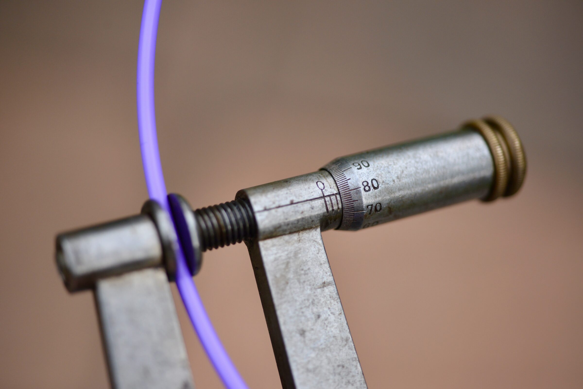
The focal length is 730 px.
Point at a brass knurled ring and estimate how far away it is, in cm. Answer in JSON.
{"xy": [495, 157], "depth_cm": 13.1}
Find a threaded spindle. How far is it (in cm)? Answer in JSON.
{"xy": [225, 224], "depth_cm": 11.5}
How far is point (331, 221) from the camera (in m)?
0.12
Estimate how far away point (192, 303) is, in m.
0.11
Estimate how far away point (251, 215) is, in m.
0.12
